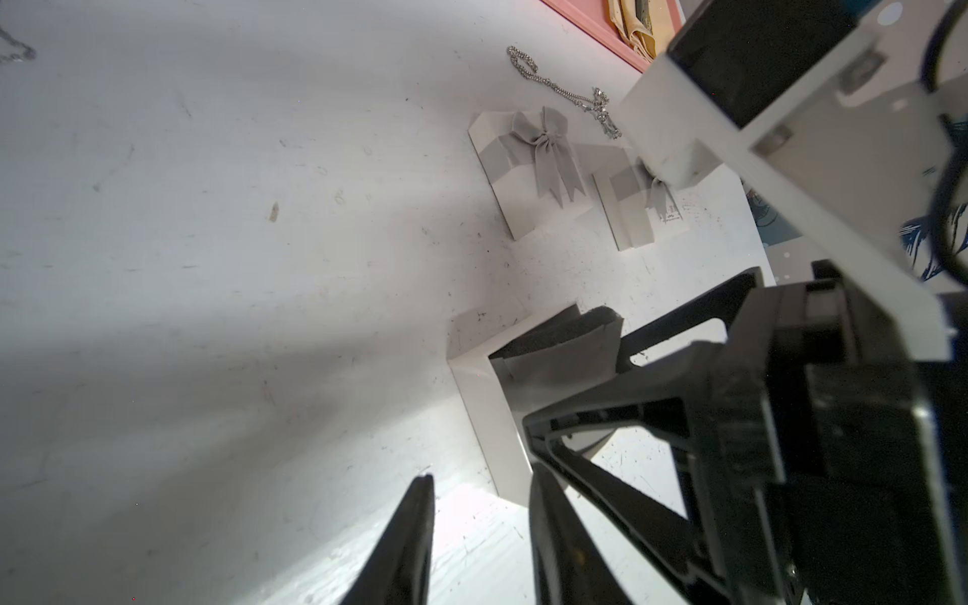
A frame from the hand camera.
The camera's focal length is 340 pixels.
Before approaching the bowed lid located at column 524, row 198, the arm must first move 3 centimeters to the right and 4 centimeters up.
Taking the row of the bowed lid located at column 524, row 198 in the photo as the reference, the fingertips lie below it.
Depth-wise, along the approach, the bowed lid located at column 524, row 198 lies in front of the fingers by 15 centimeters.
